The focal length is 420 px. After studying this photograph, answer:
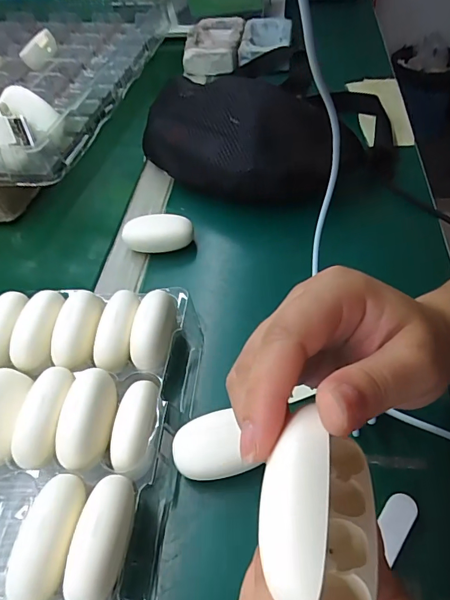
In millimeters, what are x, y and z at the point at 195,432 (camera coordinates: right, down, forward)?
(-18, 91, 282)

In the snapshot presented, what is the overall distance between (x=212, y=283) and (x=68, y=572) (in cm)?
25.6

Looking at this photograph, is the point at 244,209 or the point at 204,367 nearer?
the point at 204,367

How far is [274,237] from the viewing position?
1.420 ft

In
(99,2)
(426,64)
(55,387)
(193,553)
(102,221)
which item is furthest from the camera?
(426,64)

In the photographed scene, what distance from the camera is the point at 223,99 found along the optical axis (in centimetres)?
46.3

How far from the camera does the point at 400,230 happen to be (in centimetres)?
47.0

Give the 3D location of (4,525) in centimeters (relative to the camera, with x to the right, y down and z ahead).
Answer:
(-13.8, 14.5, 27.5)

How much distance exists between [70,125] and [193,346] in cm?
32.6

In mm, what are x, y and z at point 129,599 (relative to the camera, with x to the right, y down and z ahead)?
(-53, 170, 233)

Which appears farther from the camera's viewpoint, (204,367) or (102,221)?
(102,221)

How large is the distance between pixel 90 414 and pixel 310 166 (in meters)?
0.314

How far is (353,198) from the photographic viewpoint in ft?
1.503

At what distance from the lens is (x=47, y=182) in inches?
17.61

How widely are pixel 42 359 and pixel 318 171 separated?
1.008 feet

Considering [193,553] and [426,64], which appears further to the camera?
[426,64]

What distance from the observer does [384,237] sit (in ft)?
1.541

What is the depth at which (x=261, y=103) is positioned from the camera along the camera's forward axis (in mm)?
452

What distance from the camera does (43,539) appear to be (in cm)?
22.8

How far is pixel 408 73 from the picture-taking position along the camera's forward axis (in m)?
1.473

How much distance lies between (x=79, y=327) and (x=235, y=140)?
0.243 meters

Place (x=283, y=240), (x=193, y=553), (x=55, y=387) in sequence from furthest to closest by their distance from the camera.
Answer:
(x=283, y=240), (x=55, y=387), (x=193, y=553)

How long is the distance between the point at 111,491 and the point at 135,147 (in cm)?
59.3
